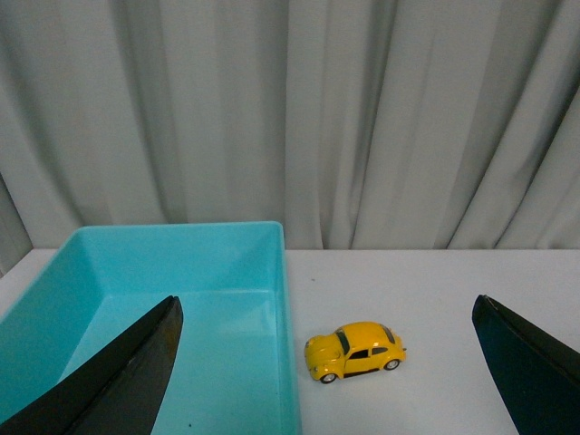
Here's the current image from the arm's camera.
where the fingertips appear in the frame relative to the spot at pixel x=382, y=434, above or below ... above
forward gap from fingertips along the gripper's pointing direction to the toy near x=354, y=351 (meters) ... 0.17
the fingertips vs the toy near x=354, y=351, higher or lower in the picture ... higher
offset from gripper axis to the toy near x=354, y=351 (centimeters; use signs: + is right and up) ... +6, -22
